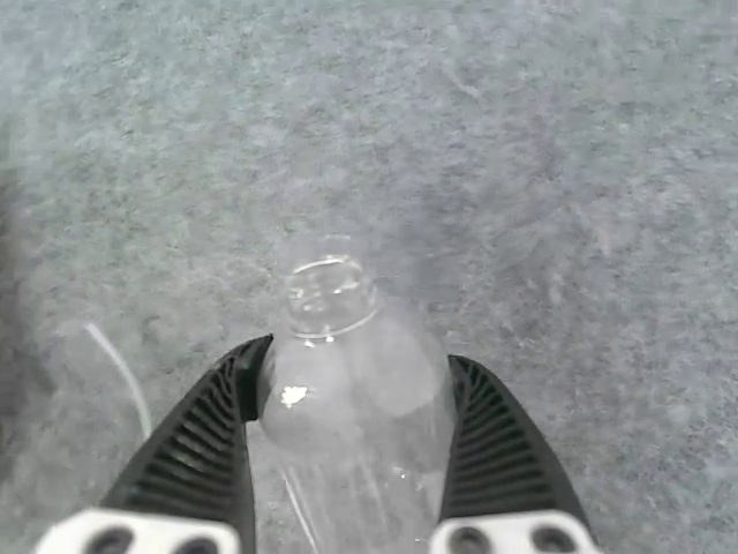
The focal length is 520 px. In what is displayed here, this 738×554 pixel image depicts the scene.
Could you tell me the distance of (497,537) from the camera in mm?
75

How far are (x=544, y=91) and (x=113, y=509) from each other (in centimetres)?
26.8

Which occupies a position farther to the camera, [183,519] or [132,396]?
[132,396]

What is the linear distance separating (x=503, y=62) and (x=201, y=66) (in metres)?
0.167

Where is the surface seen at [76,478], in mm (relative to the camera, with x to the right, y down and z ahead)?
(-135, 89, 231)

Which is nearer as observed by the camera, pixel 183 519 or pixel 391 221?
pixel 183 519

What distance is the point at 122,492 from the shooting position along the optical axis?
0.266 feet

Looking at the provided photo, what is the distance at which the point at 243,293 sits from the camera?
250 mm

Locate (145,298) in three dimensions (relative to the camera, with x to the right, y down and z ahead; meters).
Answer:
(-0.114, 0.010, 0.254)

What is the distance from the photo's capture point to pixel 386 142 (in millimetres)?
270

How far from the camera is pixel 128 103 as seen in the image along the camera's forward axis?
11.43 inches

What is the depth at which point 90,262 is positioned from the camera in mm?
263

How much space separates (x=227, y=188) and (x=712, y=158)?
0.798 ft

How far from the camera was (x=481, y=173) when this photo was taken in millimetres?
261

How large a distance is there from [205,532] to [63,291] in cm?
22.9

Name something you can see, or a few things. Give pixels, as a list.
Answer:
- clear bottle (346, 394)

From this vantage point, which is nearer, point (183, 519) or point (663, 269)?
point (183, 519)

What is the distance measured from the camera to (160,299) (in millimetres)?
253
